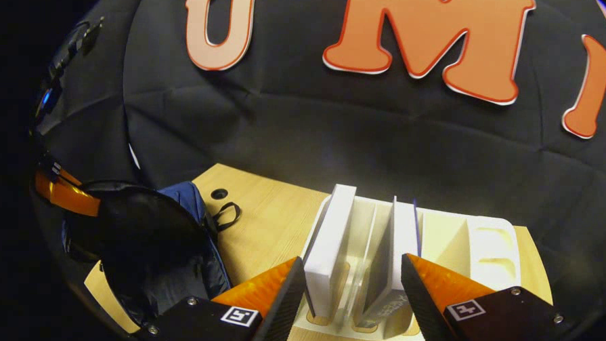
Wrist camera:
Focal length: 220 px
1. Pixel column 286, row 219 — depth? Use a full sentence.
The photo places pixel column 286, row 219 at a depth of 21.0 inches.
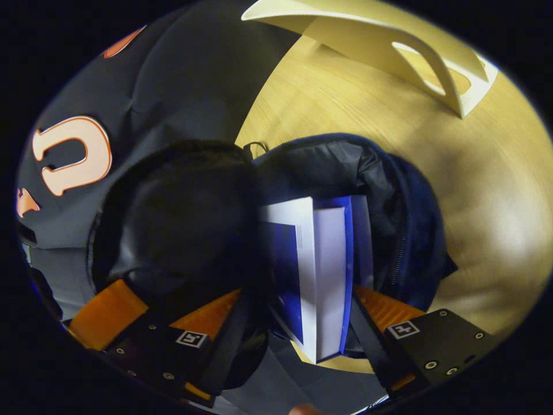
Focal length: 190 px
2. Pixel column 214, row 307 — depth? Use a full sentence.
The photo places pixel column 214, row 307 at a depth of 4.0 inches.
